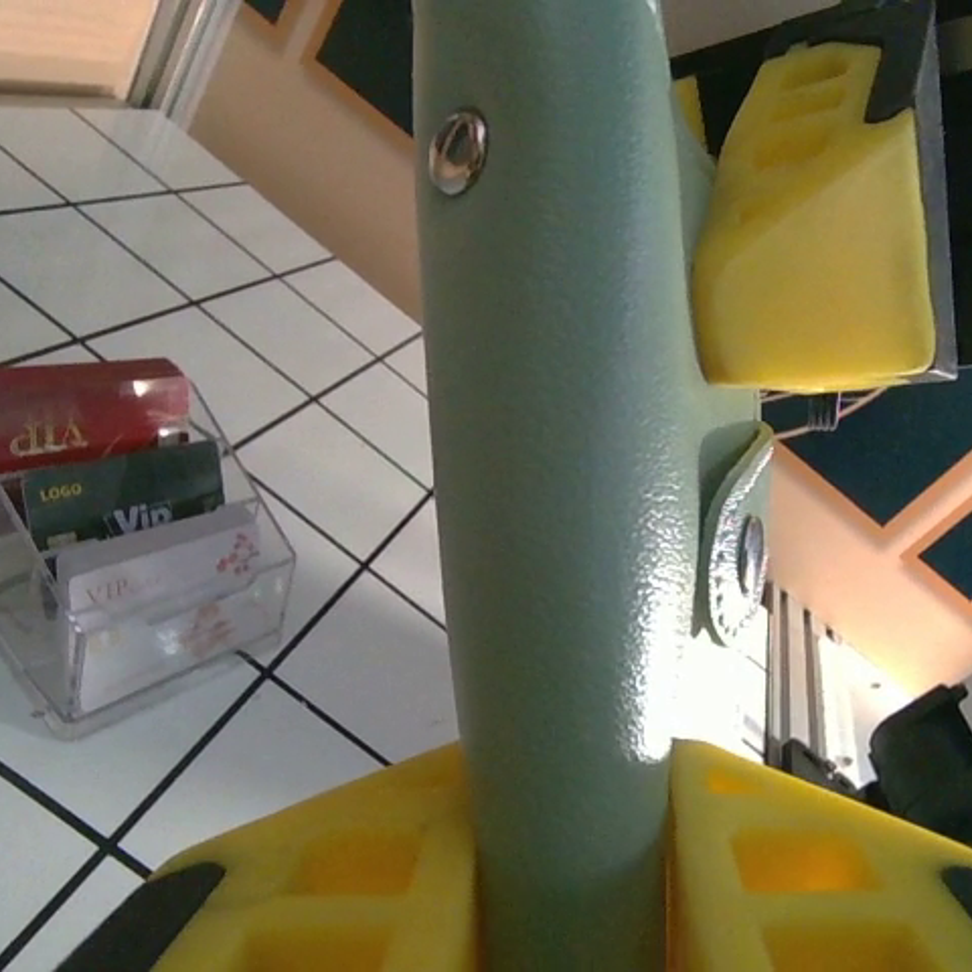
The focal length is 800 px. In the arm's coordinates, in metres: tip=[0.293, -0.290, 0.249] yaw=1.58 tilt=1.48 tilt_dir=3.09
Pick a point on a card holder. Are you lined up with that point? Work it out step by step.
Card holder: at (106, 626)
Where the gripper would land if lowered straight down: below the picture
Offset right in the picture ≈ -0.070 m
Offset up in the picture ≈ 0.157 m
Picture right, in the arm's axes = (cos(yaw), sin(yaw)) = (cos(1.58), sin(1.58)) = (-0.009, 1.000)
Picture up, in the arm's axes = (-sin(yaw), cos(yaw)) = (-1.000, -0.009)
Move = offset right × picture right + offset up × picture up = -0.070 × (-0.009, 1.000) + 0.157 × (-1.000, -0.009) = (-0.156, -0.071) m
New position = tip + move = (0.293, -0.290) + (-0.156, -0.071) = (0.137, -0.361) m
Distance to move = √((-0.156)² + (-0.071)²) = 0.171 m
Lined up (within 0.02 m)? 0.171 ≥ 0.02, so no
